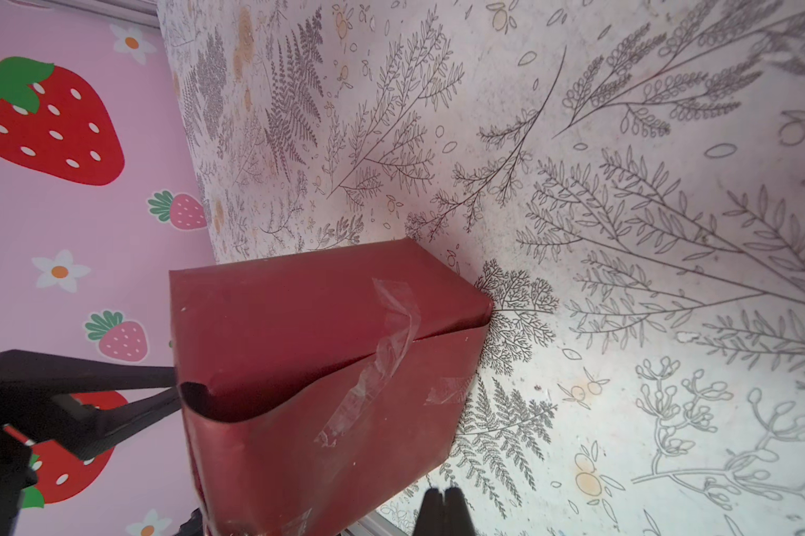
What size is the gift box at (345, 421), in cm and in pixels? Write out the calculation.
Real span ≈ 13.8 cm
Endpoints: (322, 251), (359, 517)
Apparent span = √((359 − 322)² + (517 − 251)²) = 269 px
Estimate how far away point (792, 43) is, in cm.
9.8
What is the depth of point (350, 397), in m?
0.143
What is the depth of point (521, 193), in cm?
16.9
